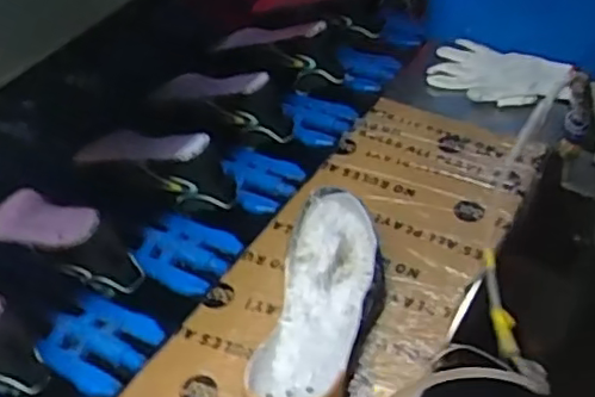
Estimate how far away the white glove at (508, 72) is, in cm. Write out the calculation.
Edges: (435, 50), (561, 79)
Physical span ~ 17.7 cm
Span in the image = sqrt((561 - 435)**2 + (79 - 50)**2) = 129 px
Focal length ~ 710 px
Distance from the camera = focal length * physical span / span in the image = 710 * 17.7 / 129 = 97.4 cm
